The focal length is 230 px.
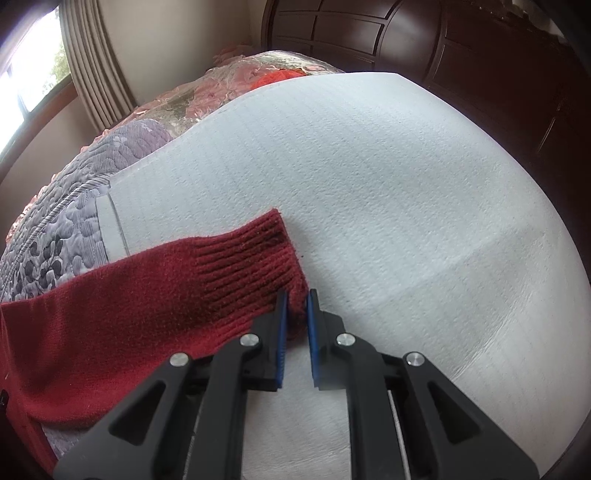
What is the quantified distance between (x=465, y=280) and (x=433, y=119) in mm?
153

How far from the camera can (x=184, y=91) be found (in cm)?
75.8

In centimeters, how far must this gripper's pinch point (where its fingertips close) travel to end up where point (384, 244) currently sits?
6.4

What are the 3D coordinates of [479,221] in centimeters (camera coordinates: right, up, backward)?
(13.0, 1.5, -12.3)

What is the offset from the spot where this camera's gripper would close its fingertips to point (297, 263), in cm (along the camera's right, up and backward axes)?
(-0.1, 2.4, -0.1)

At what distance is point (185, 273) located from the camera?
117mm

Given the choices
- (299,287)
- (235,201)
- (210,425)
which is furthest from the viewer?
(235,201)

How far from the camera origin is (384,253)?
0.434 ft

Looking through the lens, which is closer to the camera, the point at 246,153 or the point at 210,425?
the point at 210,425

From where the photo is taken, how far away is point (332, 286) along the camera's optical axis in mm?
131

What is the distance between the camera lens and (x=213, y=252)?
0.127 m

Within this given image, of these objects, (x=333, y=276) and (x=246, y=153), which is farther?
(x=246, y=153)

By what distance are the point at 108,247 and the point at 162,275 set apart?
92mm

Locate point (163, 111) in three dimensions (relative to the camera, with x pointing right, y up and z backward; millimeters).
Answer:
(-579, 569, -738)

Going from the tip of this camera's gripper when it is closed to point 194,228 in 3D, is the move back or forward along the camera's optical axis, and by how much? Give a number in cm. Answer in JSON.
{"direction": "forward", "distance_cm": 2.6}

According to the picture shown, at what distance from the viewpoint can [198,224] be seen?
0.155m

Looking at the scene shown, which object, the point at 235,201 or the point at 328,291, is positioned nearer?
the point at 328,291

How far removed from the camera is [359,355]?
6.5 centimetres

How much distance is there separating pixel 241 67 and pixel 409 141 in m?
0.801

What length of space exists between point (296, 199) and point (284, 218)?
0.016 metres

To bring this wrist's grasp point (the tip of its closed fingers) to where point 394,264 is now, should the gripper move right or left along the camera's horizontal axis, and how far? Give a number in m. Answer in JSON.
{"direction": "right", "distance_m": 0.058}

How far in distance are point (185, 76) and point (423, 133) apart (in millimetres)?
1710

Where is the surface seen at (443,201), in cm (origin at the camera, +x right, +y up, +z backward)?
(10.4, 3.0, -13.6)

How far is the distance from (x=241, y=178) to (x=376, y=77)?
0.667 feet

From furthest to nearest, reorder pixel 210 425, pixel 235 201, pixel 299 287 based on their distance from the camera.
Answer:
pixel 235 201, pixel 299 287, pixel 210 425

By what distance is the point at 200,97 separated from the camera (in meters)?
0.699

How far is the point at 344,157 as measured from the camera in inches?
6.34
